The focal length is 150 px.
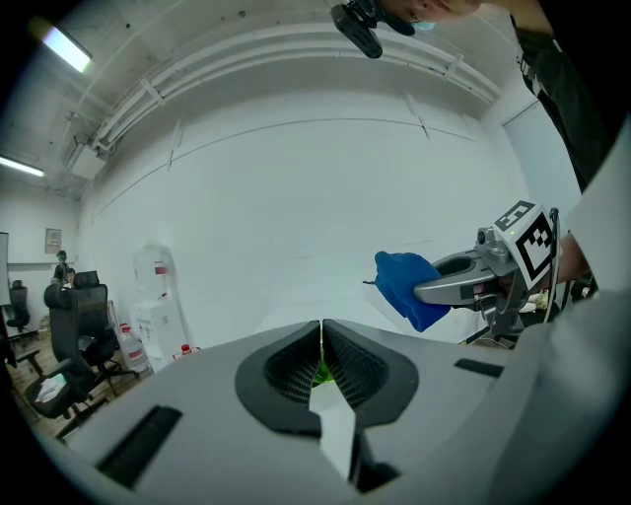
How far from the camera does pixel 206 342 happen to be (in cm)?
96.7

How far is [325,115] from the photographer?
41.01 inches

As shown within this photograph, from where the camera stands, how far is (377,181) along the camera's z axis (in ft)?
3.369

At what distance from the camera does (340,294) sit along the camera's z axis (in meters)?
0.998

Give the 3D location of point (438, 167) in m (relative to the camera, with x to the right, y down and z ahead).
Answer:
(1.105, -0.775, 1.042)

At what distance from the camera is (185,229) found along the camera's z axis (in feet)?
3.290

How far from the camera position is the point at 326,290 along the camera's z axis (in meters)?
0.998

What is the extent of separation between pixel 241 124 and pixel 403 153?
1479 millimetres

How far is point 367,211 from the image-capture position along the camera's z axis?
1.019 meters

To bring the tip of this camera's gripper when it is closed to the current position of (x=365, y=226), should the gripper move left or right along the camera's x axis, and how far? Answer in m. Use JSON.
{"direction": "right", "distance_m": 0.325}

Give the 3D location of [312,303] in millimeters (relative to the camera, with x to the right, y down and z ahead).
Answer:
(-41, 359, 994)

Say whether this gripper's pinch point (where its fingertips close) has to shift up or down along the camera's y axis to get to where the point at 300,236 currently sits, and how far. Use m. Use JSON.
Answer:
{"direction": "up", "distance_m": 0.157}

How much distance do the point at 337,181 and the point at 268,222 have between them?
57.6 cm

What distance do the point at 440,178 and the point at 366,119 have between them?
84.6cm

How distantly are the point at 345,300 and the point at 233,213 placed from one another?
3.394 ft

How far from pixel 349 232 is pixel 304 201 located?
383 mm

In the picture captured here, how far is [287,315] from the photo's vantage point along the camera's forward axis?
97.5 cm

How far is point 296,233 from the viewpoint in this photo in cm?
100.9

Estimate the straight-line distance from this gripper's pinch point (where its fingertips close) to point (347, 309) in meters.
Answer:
0.973

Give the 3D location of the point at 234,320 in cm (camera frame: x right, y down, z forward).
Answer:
(-63.2, 52.0, 98.2)

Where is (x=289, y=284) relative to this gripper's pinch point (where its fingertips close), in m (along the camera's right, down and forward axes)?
(-0.204, 0.175, 0.888)

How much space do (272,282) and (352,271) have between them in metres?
0.557
